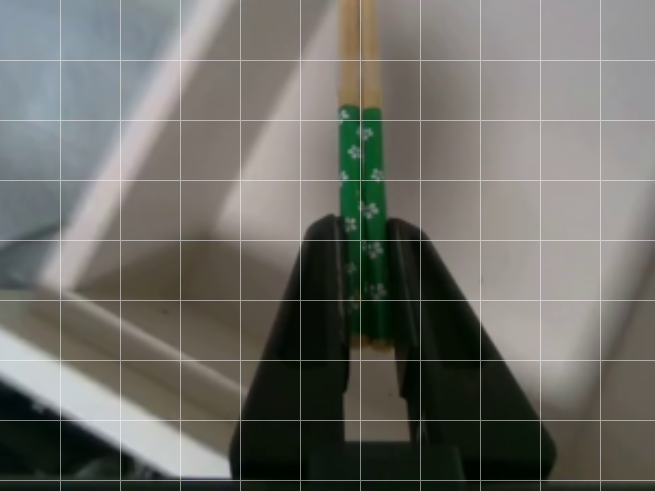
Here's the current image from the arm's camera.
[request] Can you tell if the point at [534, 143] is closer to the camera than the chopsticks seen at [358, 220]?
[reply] no
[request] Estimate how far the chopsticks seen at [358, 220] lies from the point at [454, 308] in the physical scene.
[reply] 3.9 centimetres
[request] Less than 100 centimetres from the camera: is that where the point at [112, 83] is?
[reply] yes
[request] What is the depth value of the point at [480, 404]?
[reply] 7.7 centimetres
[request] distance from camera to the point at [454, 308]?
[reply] 10.0 centimetres
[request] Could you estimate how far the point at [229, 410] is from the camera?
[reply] 21.4 centimetres
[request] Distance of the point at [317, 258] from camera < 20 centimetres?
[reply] yes
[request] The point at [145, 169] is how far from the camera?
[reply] 24.6 centimetres
